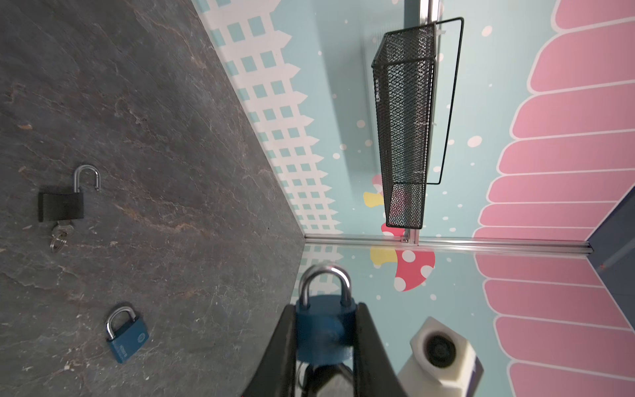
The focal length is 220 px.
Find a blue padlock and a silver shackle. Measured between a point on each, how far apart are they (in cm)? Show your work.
Blue padlock: pixel (129, 338), depth: about 29.0 cm
Silver shackle: pixel (318, 269), depth: about 9.0 cm
Offset across the image: about 29.2 cm
Depth offset = 29.0 - 9.0 = 20.0 cm
Straight-line distance = sqrt(offset across the image^2 + depth offset^2) = sqrt(29.2^2 + 20.0^2) = 35.4 cm
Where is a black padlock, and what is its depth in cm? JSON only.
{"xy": [58, 205], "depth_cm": 23.2}
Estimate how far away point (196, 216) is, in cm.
41.2
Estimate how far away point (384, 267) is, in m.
0.827
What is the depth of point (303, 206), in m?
0.851
